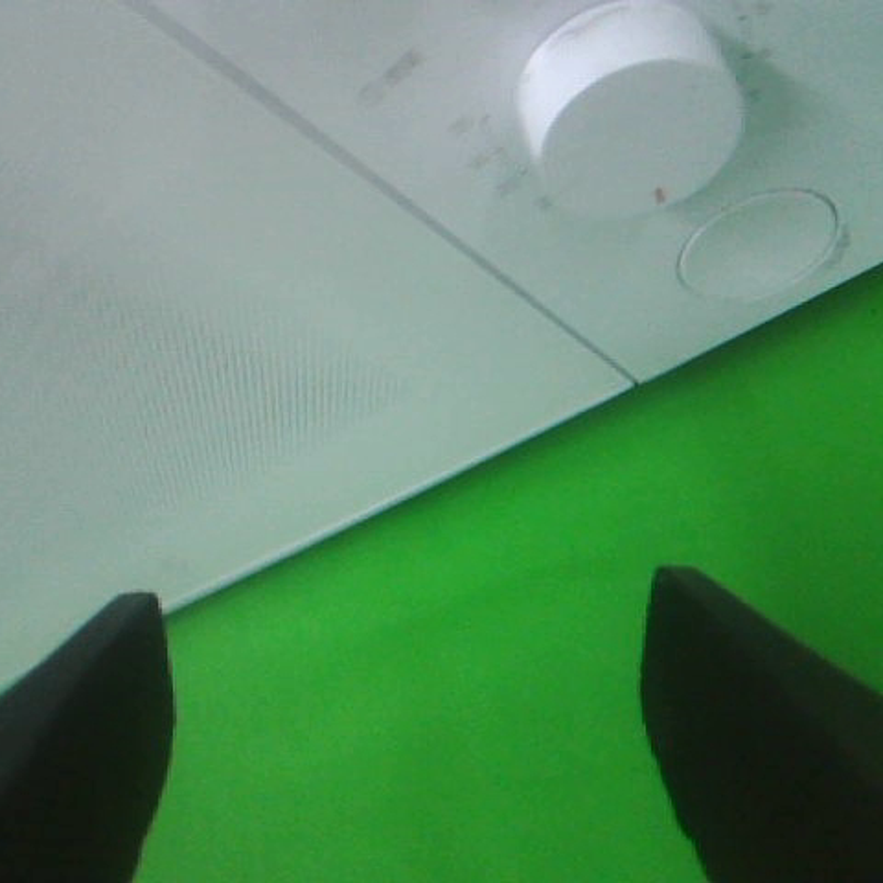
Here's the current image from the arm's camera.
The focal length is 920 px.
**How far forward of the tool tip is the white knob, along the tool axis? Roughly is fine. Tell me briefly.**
2 in ahead.

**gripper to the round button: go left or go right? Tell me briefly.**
I'd say right.

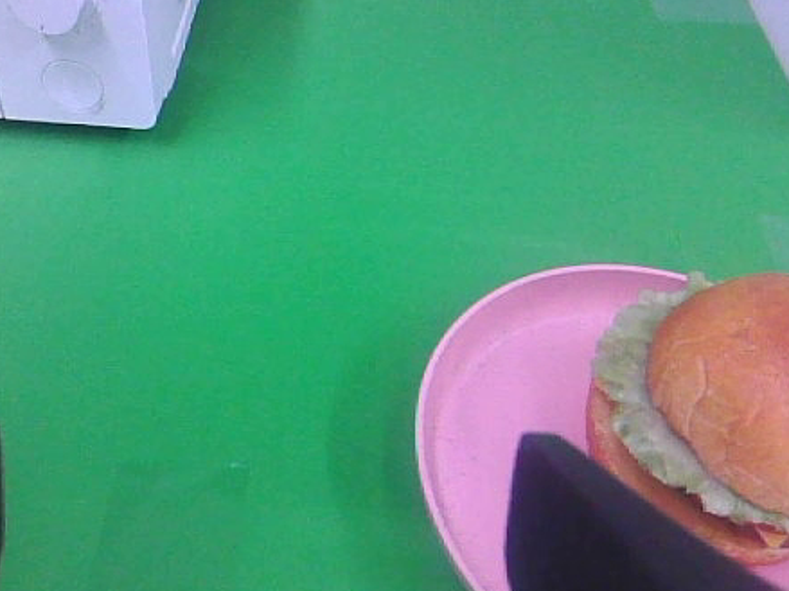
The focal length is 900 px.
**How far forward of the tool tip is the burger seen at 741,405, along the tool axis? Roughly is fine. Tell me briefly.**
7 in ahead.

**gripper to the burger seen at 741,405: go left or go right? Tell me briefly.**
I'd say right.

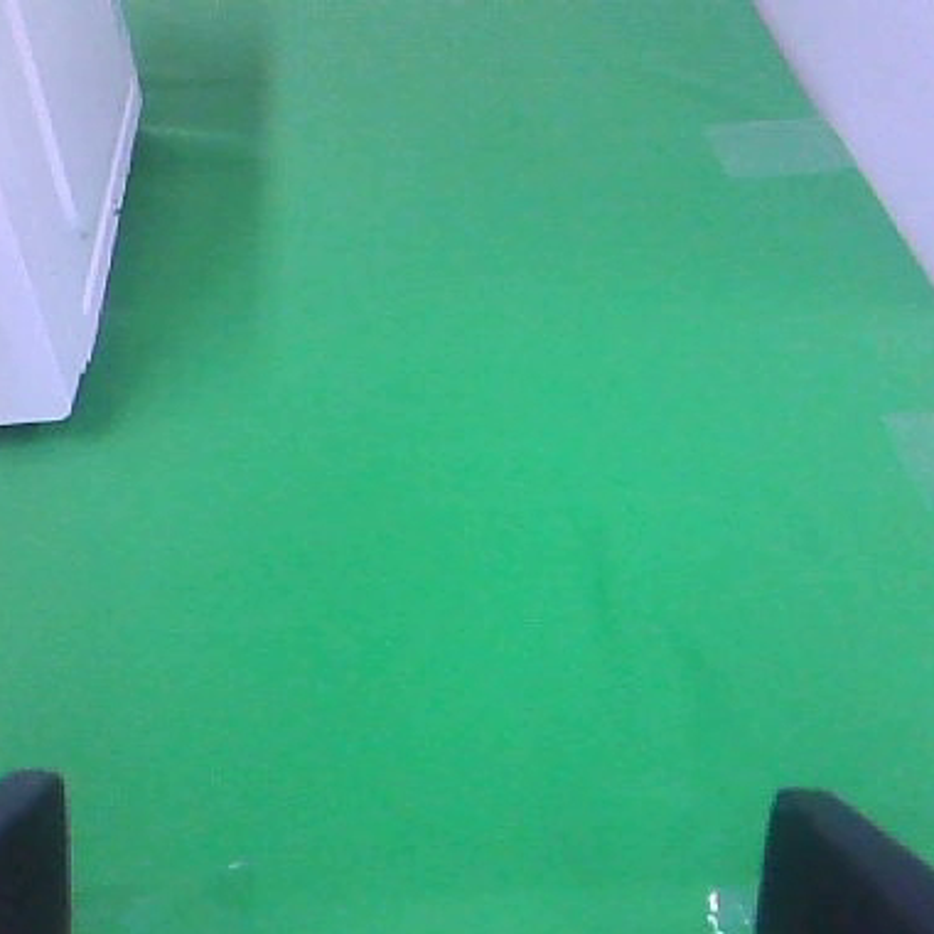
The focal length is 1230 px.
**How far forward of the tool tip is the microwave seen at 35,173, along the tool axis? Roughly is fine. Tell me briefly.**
16 in ahead.

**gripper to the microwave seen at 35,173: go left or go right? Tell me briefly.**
I'd say left.

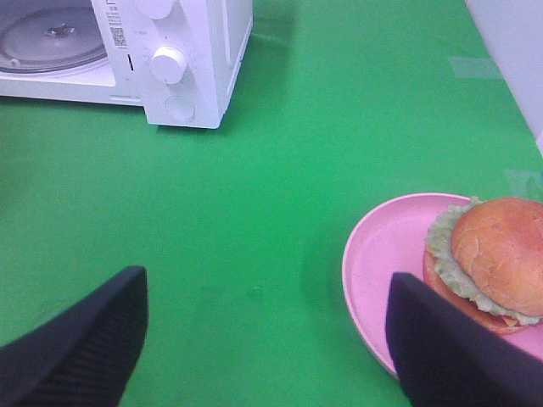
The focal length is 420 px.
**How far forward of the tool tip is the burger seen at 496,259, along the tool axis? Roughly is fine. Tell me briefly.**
7 in ahead.

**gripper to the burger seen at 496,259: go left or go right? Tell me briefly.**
I'd say right.

